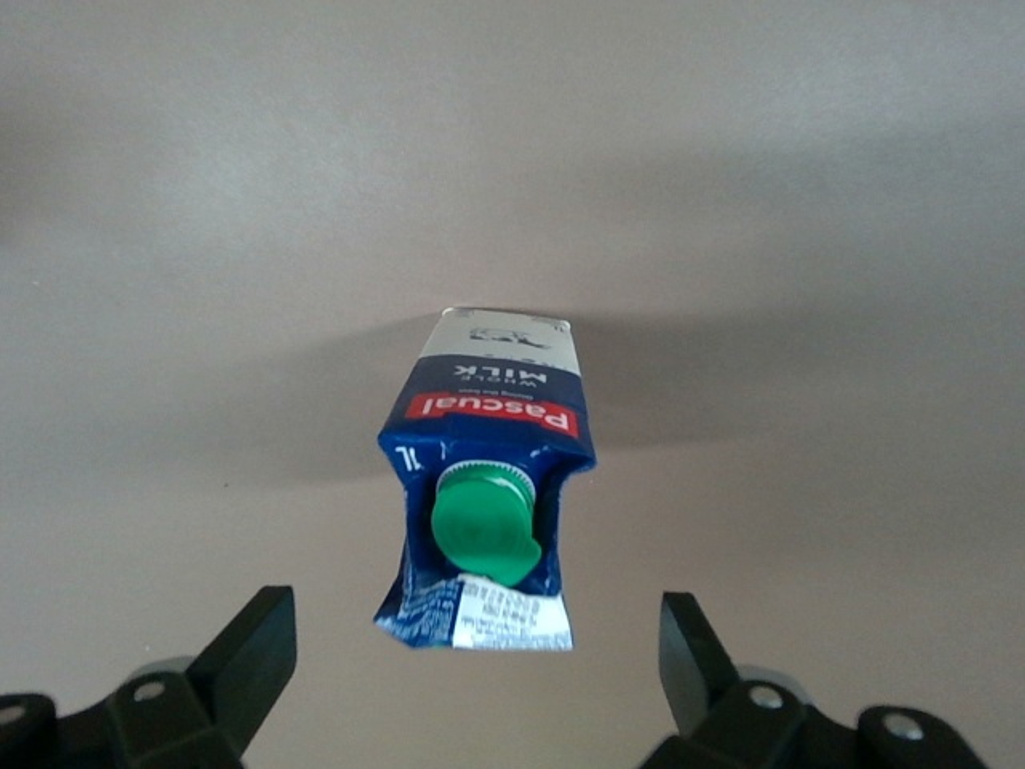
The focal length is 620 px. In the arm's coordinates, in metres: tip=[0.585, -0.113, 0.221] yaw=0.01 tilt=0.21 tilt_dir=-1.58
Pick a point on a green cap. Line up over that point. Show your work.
Green cap: pixel (481, 519)
Spot straight below the gripper: (482, 580)
Offset right in the picture ≈ 0.000 m
Offset up in the picture ≈ 0.020 m
Picture right, in the arm's axes = (cos(yaw), sin(yaw)) = (cos(0.01), sin(0.01)) = (1.000, 0.010)
Picture up, in the arm's axes = (-sin(yaw), cos(yaw)) = (-0.010, 1.000)
Move = offset right * picture right + offset up * picture up = 0.000 * (1.000, 0.010) + 0.020 * (-0.010, 1.000) = (0.000, 0.020) m
Goal = tip + move = (0.585, -0.113) + (0.000, 0.020) = (0.585, -0.093) m
Length of the move = sqrt(0.000^2 + 0.020^2) = 0.02000 m
Lined up before moving (within 0.02 m)? 0.02000 >= 0.02, so no
